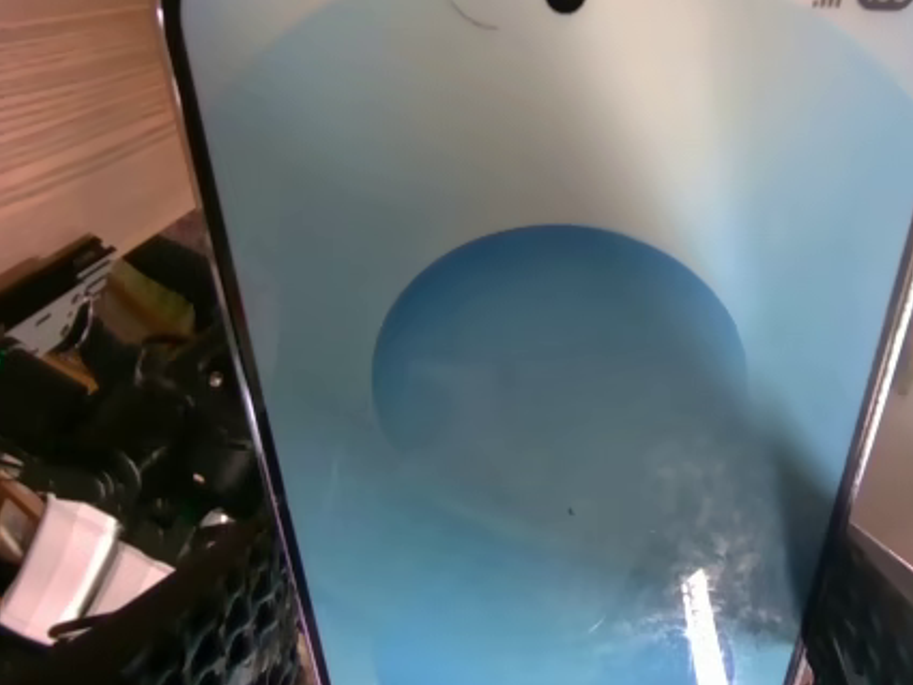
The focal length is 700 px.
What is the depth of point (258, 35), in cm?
6.1
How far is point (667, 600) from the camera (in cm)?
8.8
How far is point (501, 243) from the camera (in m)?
0.068
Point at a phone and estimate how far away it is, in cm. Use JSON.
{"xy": [570, 140], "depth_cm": 6.4}
